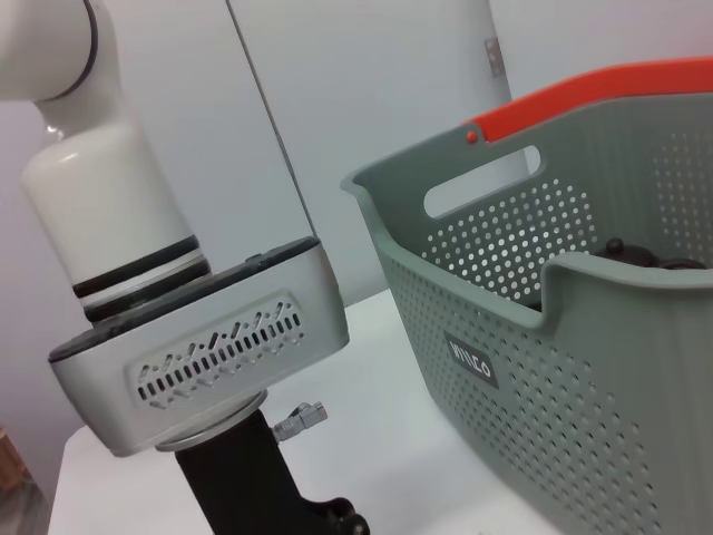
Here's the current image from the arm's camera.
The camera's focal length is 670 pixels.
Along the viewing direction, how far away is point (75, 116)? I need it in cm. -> 28.6
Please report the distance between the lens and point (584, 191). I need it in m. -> 0.581
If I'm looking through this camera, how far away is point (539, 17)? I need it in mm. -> 702
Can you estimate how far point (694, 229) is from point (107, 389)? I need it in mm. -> 459
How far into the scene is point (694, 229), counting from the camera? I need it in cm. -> 53.7
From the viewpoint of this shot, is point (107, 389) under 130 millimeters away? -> no
